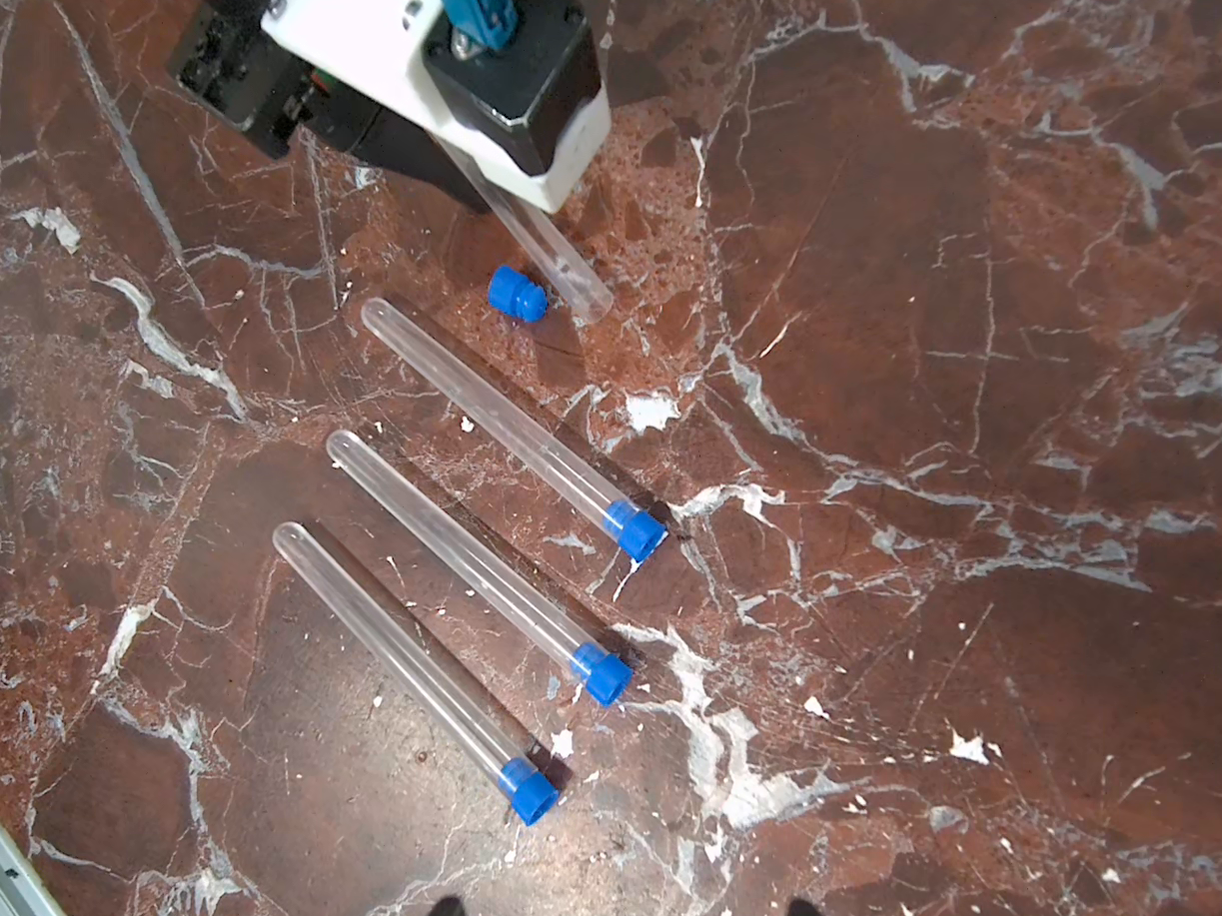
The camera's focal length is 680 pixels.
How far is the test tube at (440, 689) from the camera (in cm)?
28.6
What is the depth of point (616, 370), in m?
0.268
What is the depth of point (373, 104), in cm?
21.3
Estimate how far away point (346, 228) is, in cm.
30.7
